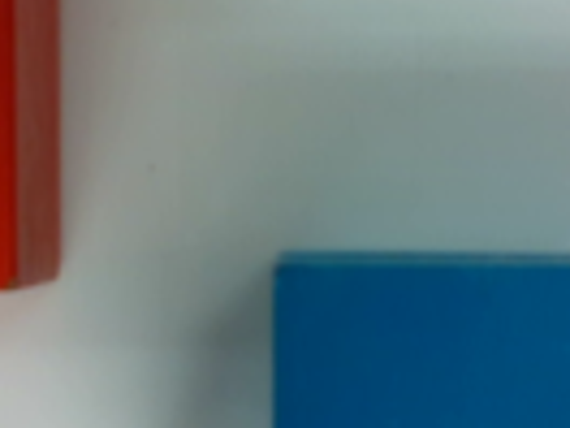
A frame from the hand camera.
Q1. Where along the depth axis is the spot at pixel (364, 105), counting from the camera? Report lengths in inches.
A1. I'd say 5.9 in.

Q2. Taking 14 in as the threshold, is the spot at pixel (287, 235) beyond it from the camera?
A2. no

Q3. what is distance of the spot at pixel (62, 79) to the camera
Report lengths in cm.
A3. Its depth is about 14.9 cm.

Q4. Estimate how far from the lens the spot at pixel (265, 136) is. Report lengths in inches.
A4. I'd estimate 5.9 in.

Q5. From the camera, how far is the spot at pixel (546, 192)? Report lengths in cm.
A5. 15.0 cm, roughly.

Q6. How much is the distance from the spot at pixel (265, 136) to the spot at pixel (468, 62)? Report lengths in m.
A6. ~0.025 m

